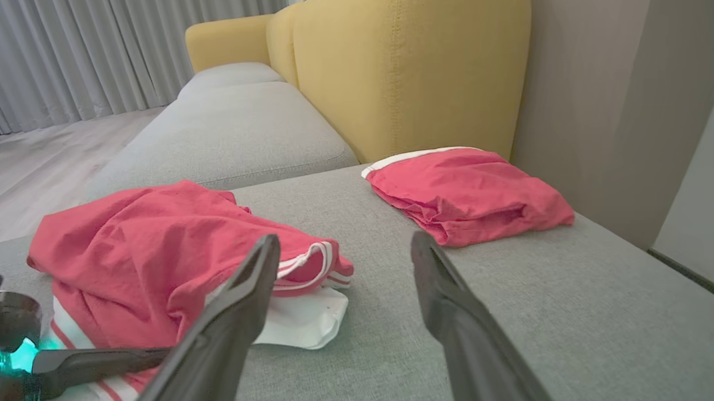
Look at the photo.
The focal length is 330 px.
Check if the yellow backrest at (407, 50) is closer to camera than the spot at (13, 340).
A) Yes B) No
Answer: B) No
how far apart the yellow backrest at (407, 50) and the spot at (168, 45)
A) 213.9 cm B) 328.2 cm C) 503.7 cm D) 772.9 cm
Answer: B) 328.2 cm
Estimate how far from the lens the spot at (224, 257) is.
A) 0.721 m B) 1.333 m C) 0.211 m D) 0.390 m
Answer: C) 0.211 m
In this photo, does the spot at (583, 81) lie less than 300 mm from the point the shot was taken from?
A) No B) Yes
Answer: A) No
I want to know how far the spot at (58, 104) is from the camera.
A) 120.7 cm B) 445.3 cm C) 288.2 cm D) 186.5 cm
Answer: C) 288.2 cm
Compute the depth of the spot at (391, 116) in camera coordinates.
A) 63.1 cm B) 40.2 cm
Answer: A) 63.1 cm
